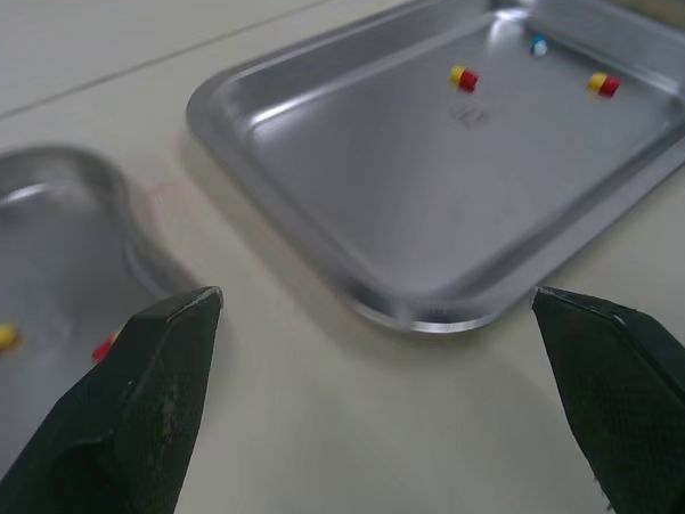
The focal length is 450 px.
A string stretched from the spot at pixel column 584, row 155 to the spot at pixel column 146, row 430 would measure 10.7 in.
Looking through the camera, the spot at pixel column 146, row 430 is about 2.5 in away.
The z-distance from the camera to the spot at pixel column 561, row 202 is 9.2 in.
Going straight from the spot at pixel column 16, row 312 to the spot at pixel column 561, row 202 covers 10.2 in.
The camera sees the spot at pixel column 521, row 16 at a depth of 14.1 in.
